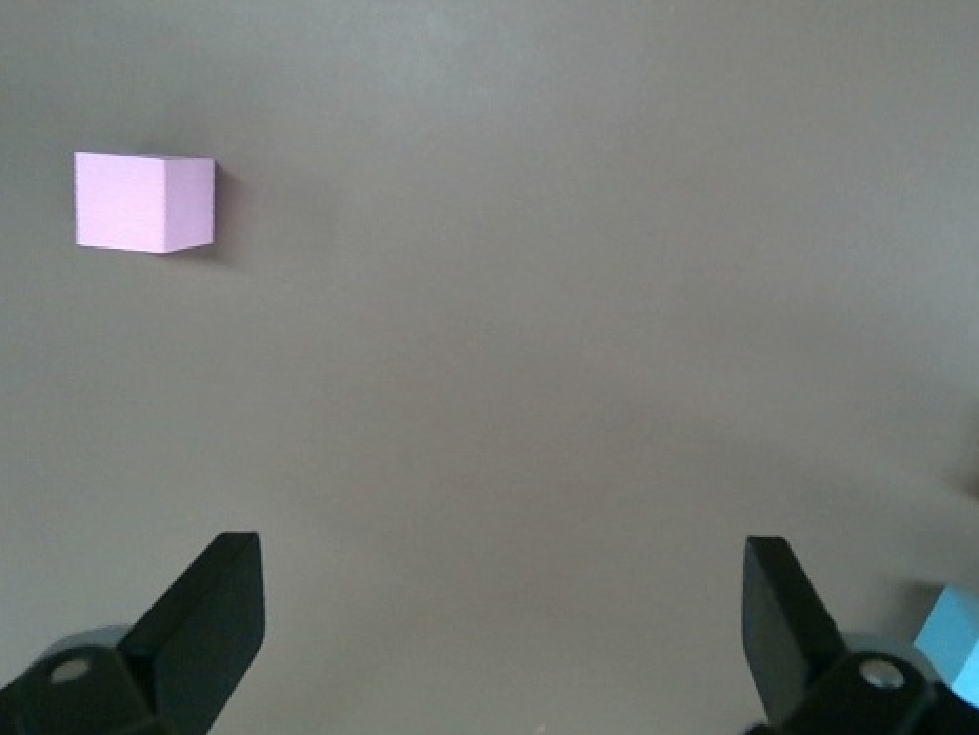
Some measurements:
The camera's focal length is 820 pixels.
alignment offset from the gripper axis to the pink cube seen at (137,203): 253 millimetres to the left, 76 millimetres up
the pink cube seen at (137,203) forward separation from the jaw tips along the gripper's pointing direction: 355 millimetres
